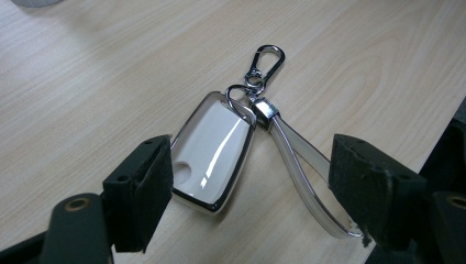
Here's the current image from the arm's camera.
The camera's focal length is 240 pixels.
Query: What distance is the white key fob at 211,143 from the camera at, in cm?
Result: 13.7 centimetres
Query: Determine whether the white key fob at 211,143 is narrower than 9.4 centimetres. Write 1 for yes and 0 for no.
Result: 1
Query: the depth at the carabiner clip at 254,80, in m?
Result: 0.167 metres
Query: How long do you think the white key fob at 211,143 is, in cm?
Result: 6.6 centimetres
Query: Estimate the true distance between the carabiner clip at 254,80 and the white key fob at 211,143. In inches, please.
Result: 2.3 inches
